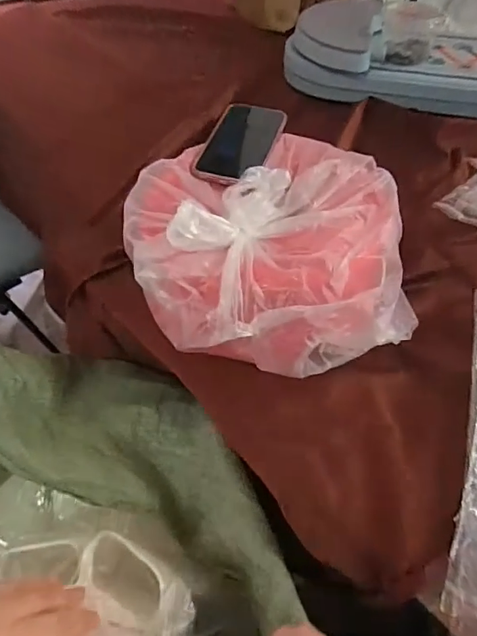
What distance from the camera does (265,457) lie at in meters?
0.482

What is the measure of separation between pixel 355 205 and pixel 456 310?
175mm

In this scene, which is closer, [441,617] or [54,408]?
[441,617]

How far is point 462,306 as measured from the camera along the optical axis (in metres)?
0.540

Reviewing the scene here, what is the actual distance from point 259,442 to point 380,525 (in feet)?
0.447

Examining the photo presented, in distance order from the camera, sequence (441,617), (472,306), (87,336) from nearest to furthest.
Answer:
(441,617), (472,306), (87,336)

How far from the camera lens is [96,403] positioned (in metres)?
0.581

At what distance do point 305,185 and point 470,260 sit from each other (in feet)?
0.865

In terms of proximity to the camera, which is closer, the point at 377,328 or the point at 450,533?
the point at 450,533

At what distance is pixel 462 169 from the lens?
28.80 inches

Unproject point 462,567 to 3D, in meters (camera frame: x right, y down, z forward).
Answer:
(0.178, 0.198, 0.377)

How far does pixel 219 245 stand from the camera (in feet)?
1.435

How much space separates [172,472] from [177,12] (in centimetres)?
108.4

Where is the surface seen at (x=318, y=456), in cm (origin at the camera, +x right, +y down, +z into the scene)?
(7.6, 13.2, 45.0)

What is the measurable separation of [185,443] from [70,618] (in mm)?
257

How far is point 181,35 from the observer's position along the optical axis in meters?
1.093

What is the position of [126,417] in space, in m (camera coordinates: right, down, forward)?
(-0.137, 0.121, 0.580)

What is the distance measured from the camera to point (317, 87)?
88.5cm

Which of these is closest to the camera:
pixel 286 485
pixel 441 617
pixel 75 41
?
pixel 441 617

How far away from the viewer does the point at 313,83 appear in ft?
2.905

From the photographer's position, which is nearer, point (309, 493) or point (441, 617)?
point (441, 617)

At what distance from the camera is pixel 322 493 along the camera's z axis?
0.436m

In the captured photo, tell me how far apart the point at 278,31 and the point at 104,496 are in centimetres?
102.6
